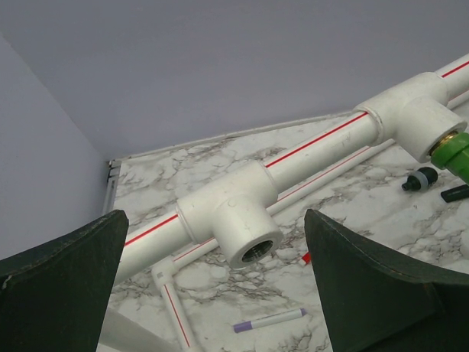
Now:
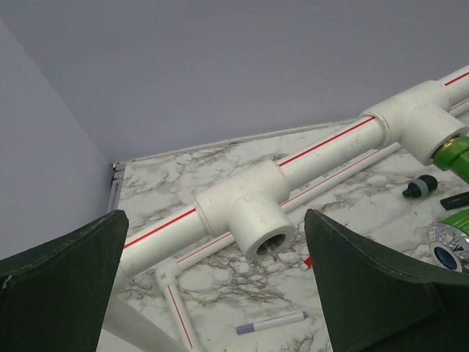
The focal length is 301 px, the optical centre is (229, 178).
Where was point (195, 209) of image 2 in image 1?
[177, 215]
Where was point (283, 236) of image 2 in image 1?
[270, 242]
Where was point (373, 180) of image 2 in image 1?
[371, 173]
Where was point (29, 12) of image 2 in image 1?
[14, 7]
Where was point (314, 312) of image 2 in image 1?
[312, 309]
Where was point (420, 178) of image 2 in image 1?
[420, 170]
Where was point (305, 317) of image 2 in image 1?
[303, 314]
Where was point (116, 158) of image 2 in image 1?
[112, 154]
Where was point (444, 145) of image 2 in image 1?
[441, 142]
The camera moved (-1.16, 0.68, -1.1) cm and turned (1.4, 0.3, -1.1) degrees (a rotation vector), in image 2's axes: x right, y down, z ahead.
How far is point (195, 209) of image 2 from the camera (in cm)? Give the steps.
Same point in image 1: (177, 215)
Lens distortion: small
Without the rotation = (177, 215) rotated by (-1.4, -0.3, 1.1) degrees = (174, 222)
Shift in x = 174 - 195 = -21 px
Pixels from centre = 174 - 229 = -55 px
Depth = (focal length · move right - pixels from centre · move ahead) / shift = (301 · (-1.16) - (-55) · (-1.1)) / (-21) = (-349.16 - 60.5) / (-21) = -409.66 / (-21) = 19.5 cm
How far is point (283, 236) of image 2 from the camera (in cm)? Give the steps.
Same point in image 1: (270, 242)
Lens distortion: small
Without the rotation = (270, 242) rotated by (-1.4, -0.3, 1.1) degrees = (267, 250)
Shift in x = 267 - 283 = -16 px
Pixels from centre = 267 - 229 = 38 px
Depth = (focal length · move right - pixels from centre · move ahead) / shift = (301 · (-1.16) - 38 · (-1.1)) / (-16) = (-349.16 - (-41.8)) / (-16) = -307.36 / (-16) = 19.2 cm
